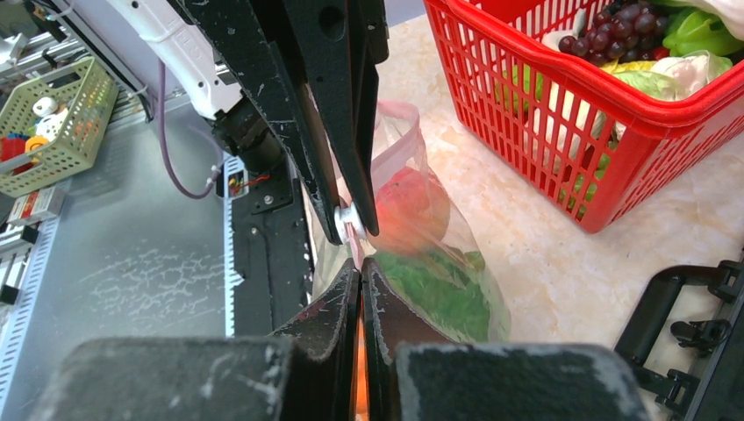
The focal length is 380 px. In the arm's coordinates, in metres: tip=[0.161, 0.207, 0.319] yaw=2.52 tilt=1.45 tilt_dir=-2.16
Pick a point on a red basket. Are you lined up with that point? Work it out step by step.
Red basket: pixel (489, 31)
Going straight down, the gripper lands at: (433, 387)
Gap right in the image ≈ 0.090 m
Gap up in the image ≈ 0.234 m
Image right, in the arm's axes = (cos(yaw), sin(yaw)) = (cos(2.52), sin(2.52)) = (-0.813, 0.582)
Image up, in the arm's axes = (-sin(yaw), cos(yaw)) = (-0.582, -0.813)
Move = gap right × image right + gap up × image up = 0.090 × (-0.813, 0.582) + 0.234 × (-0.582, -0.813) = (-0.209, -0.138) m
New position = tip + move = (0.161, 0.207) + (-0.209, -0.138) = (-0.048, 0.069) m
Length of the move = √((-0.209)² + (-0.138)²) = 0.250 m
Lined up (within 0.02 m)? 0.250 ≥ 0.02, so no
